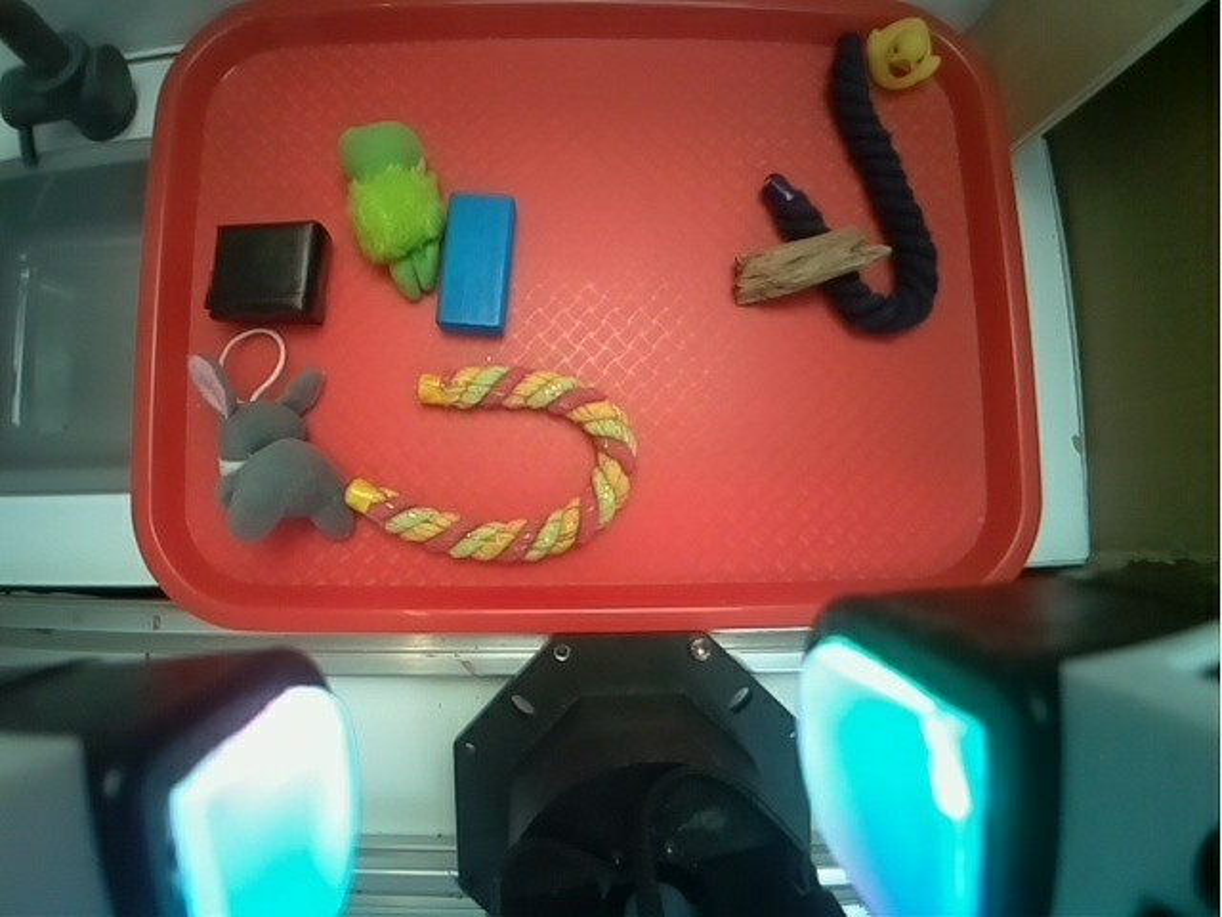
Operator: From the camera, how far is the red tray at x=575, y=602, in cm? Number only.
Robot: 26.2
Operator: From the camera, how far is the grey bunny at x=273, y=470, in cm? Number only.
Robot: 24.4
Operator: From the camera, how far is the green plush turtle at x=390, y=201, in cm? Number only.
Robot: 25.5
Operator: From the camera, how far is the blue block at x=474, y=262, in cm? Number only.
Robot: 26.7
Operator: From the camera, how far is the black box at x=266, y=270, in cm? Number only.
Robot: 26.1
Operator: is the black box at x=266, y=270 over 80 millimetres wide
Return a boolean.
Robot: False
